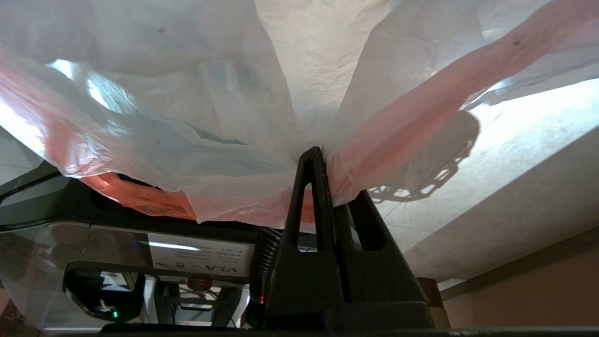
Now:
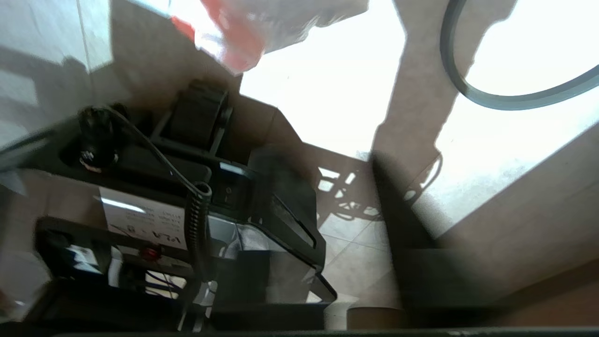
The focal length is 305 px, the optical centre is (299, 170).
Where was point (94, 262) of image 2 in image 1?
[125, 283]
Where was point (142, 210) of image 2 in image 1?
[197, 249]
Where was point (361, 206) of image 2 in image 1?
[391, 189]
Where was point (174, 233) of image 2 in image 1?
[231, 264]
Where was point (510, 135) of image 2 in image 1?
[563, 107]
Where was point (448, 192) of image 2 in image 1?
[485, 167]
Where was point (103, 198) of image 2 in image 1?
[151, 242]
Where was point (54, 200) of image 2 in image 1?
[89, 247]
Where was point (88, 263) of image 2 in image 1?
[117, 284]
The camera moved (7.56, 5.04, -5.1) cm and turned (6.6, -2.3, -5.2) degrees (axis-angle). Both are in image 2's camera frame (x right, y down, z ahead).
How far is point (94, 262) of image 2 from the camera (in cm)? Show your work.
Match in image 1: (125, 283)
Lens distortion: small
With the camera's turn undone = (125, 283) rotated by (-6.6, 2.3, 5.2) degrees = (122, 305)
Shift in y = 305 - 262 = 43 px
Pixels from centre = 305 - 170 = 135 px
Depth = (focal length · move down - pixels from centre · move ahead) / shift = (305 · 5.04 - 135 · (-5.1)) / 43 = (1537.2 - (-688.5)) / 43 = 2225.7 / 43 = 51.8 cm
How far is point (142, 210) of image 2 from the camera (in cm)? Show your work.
Match in image 1: (197, 249)
Lens distortion: small
With the camera's turn undone = (197, 249) rotated by (-6.6, 2.3, 5.2) degrees = (199, 277)
Shift in y = 277 - 210 = 67 px
Pixels from centre = 277 - 170 = 107 px
Depth = (focal length · move down - pixels from centre · move ahead) / shift = (305 · 5.04 - 107 · (-5.1)) / 67 = (1537.2 - (-545.7)) / 67 = 2082.9 / 67 = 31.1 cm
